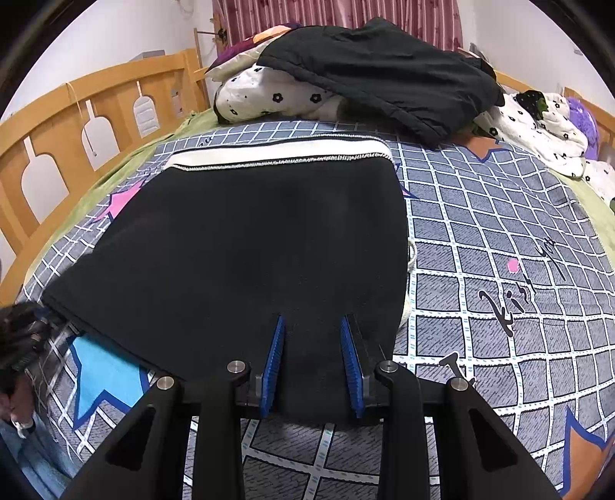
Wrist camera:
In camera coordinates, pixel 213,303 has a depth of 5.6 in.
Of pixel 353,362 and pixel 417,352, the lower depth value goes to pixel 353,362.
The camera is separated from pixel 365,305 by 5.0 in.
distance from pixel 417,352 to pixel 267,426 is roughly 4.1 in
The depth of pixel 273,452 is 3.9 in.
